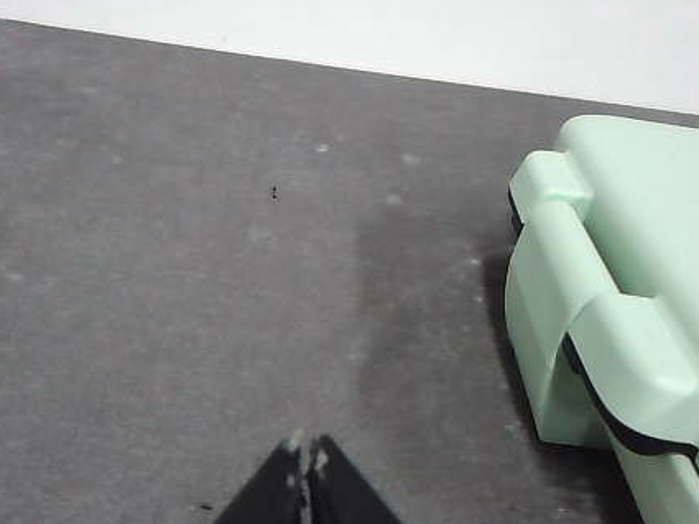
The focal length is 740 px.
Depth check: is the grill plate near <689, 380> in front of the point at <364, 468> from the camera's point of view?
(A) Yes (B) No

(A)

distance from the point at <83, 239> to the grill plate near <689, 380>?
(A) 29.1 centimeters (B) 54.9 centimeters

(A)

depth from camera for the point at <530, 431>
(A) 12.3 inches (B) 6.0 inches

(A)

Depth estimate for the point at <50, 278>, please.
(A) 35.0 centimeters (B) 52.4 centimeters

(A)

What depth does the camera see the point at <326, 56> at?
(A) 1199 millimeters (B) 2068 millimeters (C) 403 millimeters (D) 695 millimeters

(D)

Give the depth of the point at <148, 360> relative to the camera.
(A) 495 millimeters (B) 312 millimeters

(B)

